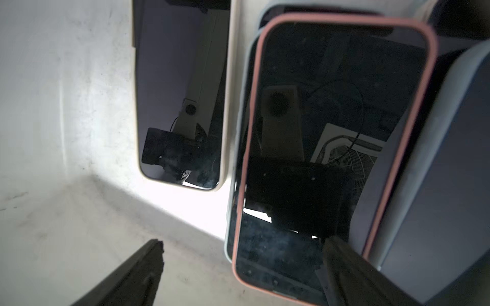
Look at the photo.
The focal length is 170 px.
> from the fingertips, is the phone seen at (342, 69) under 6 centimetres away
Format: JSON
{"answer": false}
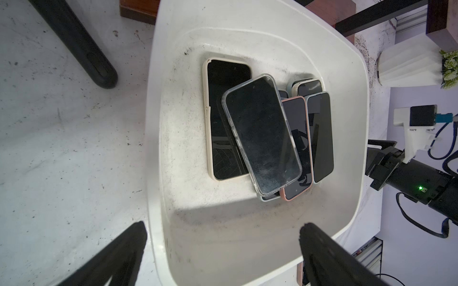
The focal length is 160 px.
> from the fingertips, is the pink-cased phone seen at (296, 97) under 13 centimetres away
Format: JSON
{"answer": false}
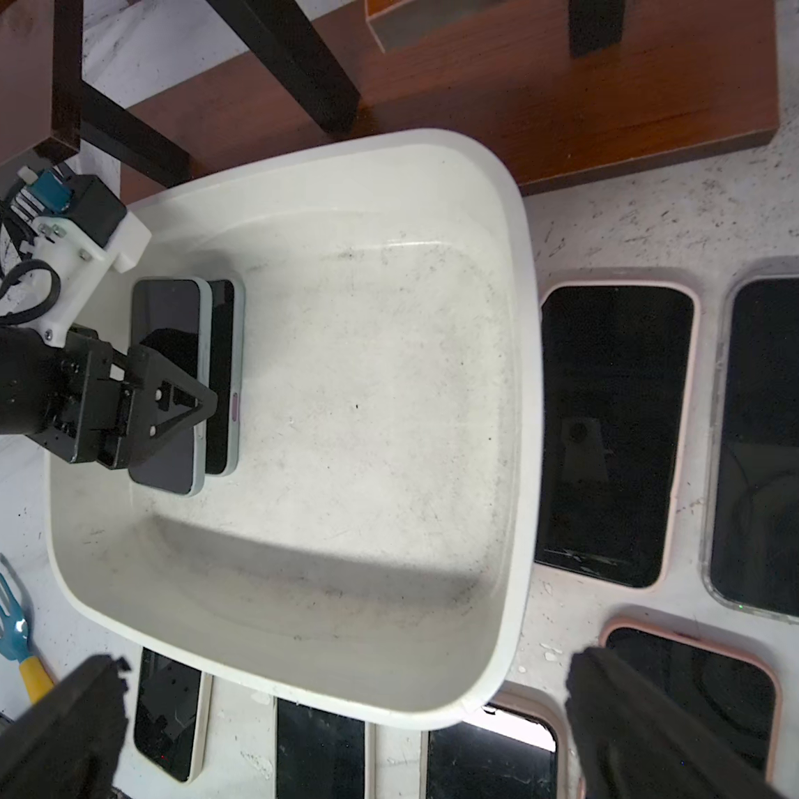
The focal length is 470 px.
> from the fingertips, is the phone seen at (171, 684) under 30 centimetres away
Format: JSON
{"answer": false}
